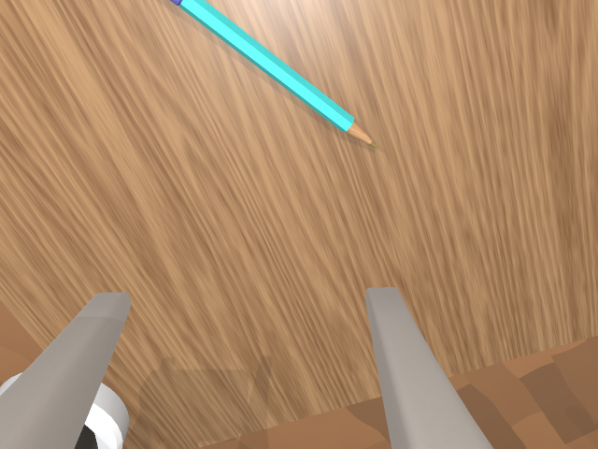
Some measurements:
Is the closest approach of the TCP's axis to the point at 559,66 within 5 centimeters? No
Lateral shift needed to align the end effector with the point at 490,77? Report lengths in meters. Right by 0.10 meters
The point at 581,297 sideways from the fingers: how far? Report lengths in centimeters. Right by 19 centimeters
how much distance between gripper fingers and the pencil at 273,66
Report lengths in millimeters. 158 millimeters
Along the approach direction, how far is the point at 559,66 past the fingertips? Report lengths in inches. 7 inches
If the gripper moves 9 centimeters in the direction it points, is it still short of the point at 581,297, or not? Yes
